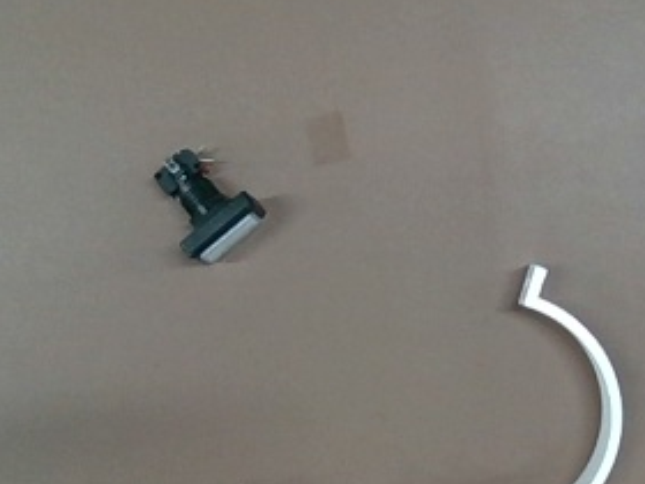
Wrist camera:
The range from the camera to point (277, 245) is 55.8 centimeters.
The image puts point (537, 95) at a depth of 54.8 centimeters.
From the lens, point (190, 259) is about 56.1 centimeters away.
The distance of point (443, 243) from point (190, 259) is about 15.7 centimeters.
The camera is separated from point (618, 190) by 54.4 centimeters.
